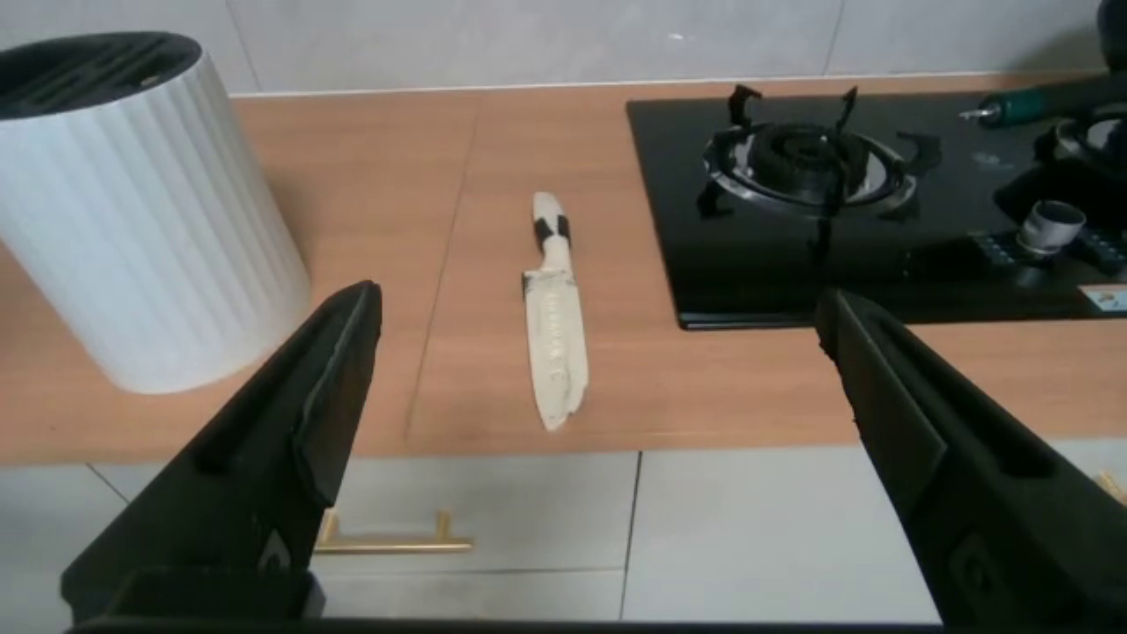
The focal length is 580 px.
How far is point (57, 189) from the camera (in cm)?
30.9
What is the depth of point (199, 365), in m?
0.406
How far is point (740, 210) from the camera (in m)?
0.542
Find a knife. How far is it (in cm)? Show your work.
Pixel: (557, 342)
Opposite edges: (527, 313), (579, 308)
Size in pixels = √((579 − 527)² + (313 − 308)²) = 52 px
Actual size ≈ 4.0 cm
Distance from the camera = focal length × actual size ÷ size in pixels = 580 × 4.0 ÷ 52 = 44.6 cm
